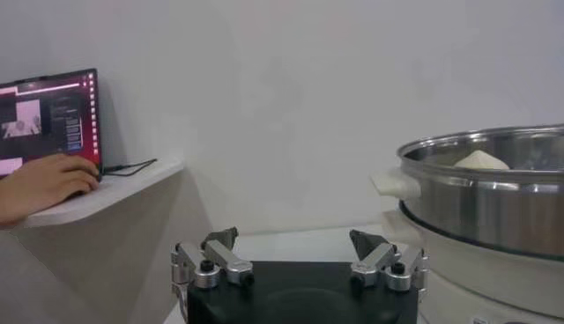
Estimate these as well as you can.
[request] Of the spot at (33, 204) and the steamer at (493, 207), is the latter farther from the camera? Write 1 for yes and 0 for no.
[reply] 0
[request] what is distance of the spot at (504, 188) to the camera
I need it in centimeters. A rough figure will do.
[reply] 24 cm
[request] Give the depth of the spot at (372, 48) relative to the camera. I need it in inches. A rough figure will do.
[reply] 25 in
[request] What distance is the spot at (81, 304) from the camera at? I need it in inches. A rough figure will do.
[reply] 33 in
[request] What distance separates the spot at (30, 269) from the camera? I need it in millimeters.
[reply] 846 mm
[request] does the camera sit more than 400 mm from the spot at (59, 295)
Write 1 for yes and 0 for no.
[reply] 1
